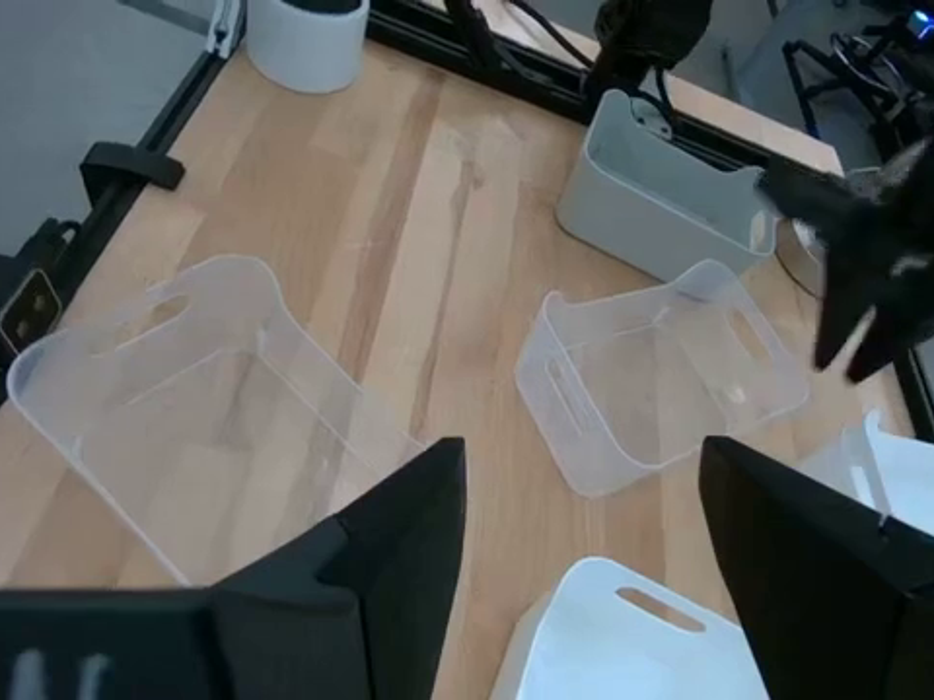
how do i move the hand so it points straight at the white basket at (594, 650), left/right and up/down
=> right: 1.3 inches; down: 9.8 inches
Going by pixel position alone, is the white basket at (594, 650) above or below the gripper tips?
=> below
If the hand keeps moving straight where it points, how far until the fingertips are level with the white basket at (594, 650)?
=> 7.9 inches
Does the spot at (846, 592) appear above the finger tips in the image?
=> no
